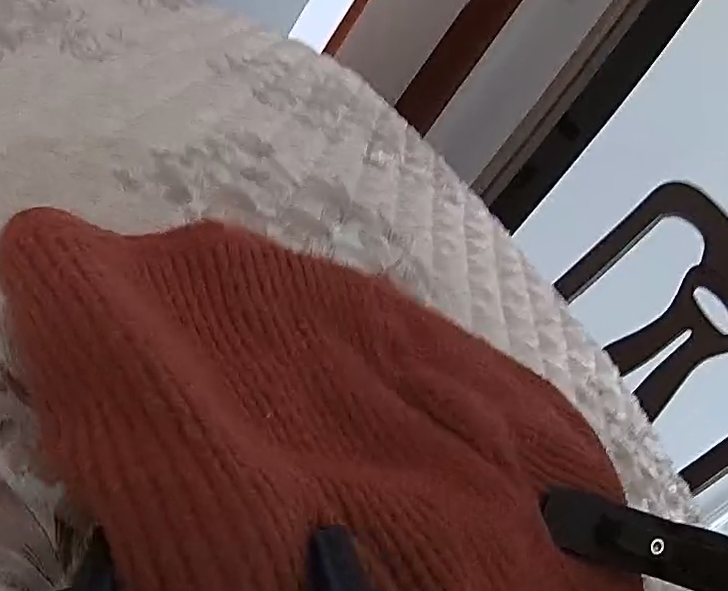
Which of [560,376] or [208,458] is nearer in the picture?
[208,458]

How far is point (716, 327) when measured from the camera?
2.388 feet

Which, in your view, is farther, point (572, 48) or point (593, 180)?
point (572, 48)

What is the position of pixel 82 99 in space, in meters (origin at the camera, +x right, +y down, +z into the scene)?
(-0.124, -0.095, 0.254)

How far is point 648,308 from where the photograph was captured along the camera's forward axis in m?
0.954

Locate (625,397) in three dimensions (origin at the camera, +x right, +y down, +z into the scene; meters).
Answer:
(0.184, 0.063, 0.395)

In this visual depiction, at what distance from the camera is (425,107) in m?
2.813

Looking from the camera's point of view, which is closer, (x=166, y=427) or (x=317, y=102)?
(x=166, y=427)

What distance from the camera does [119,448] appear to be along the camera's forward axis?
10.9 cm

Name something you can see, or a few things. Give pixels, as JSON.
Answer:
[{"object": "rust-orange ribbed knit garment", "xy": [275, 414]}]

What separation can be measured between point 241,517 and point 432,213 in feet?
1.025

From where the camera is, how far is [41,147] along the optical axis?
211mm

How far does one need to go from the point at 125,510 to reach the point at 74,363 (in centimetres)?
3.7

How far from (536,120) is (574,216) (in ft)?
4.802

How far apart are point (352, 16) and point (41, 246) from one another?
2269 millimetres

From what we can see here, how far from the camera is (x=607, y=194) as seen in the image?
131.8cm

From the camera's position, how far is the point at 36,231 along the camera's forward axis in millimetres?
138

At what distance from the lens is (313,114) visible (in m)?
0.401
